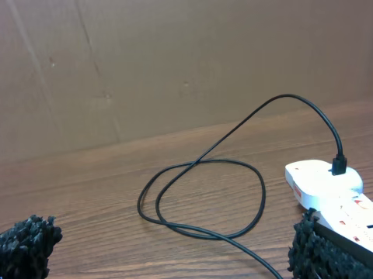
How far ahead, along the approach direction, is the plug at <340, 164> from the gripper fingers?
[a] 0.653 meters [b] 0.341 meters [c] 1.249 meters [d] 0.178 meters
d
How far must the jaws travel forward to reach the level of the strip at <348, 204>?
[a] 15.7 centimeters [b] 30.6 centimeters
a
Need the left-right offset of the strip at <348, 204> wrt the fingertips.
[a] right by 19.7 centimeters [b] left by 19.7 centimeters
a
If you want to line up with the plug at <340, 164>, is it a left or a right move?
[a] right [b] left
a
